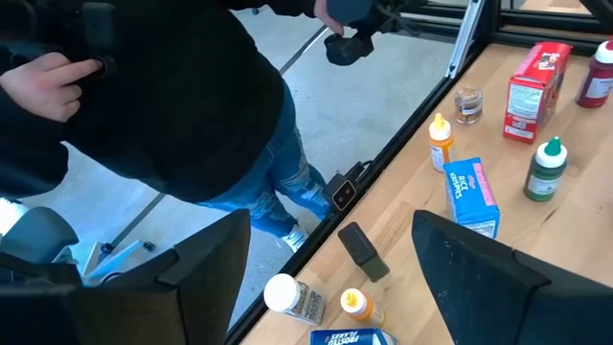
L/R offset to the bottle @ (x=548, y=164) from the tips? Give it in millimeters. right by 270
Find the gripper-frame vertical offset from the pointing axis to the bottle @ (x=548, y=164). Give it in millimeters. down by 62
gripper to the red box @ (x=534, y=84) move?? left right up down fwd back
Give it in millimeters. right by 274, up by 21, forward by 300
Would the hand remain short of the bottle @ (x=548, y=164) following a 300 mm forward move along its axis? no
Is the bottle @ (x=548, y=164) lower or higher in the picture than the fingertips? higher
